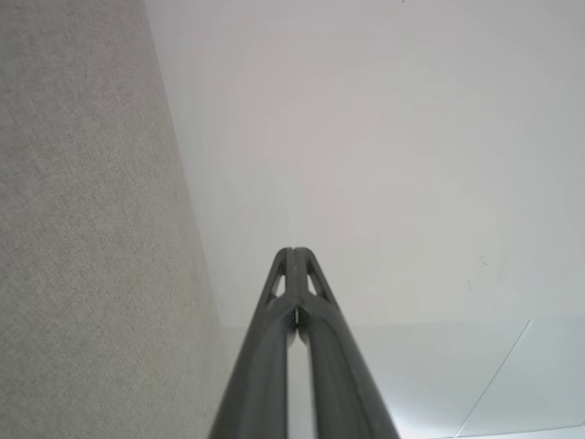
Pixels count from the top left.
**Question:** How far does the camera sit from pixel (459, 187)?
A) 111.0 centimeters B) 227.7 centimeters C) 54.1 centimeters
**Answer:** C) 54.1 centimeters

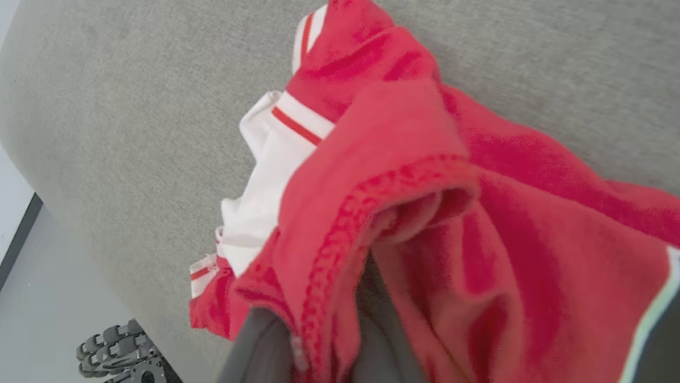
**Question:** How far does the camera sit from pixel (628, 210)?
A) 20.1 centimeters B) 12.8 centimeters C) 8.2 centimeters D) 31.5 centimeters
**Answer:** B) 12.8 centimeters

